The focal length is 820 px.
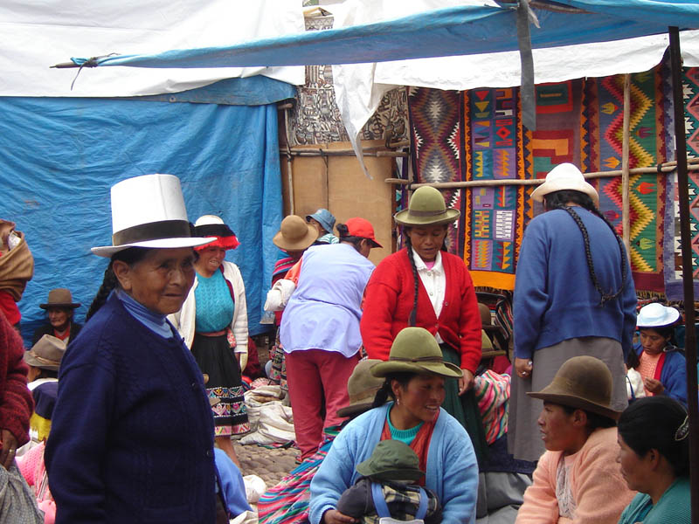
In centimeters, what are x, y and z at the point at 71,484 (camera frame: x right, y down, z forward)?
(-74, 59, 219)

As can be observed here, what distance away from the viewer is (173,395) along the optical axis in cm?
238

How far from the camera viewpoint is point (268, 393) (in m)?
7.45

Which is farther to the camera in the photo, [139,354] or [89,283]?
[89,283]

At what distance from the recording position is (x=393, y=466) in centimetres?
303

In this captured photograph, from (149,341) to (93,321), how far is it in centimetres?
17

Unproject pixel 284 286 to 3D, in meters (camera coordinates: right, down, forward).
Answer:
(-0.52, 0.19, 6.54)

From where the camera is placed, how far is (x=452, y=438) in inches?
131

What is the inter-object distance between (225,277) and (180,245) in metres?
3.62

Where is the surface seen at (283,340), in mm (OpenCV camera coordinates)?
(-449, 533, 5602)

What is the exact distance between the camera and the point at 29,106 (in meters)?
7.45

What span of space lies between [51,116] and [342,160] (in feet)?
8.98

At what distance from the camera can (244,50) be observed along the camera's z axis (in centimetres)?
320

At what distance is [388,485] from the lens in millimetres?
3070

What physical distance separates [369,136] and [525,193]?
1779 mm

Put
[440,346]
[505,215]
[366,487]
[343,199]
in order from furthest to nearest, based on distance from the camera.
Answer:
[343,199] → [505,215] → [440,346] → [366,487]

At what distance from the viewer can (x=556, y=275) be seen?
13.4 ft

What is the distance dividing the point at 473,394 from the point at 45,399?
7.03 ft

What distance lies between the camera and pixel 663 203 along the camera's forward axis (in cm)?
589

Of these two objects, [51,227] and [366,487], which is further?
[51,227]

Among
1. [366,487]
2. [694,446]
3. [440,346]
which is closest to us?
[694,446]

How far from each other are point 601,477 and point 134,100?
6051 mm

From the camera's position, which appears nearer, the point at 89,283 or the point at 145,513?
the point at 145,513
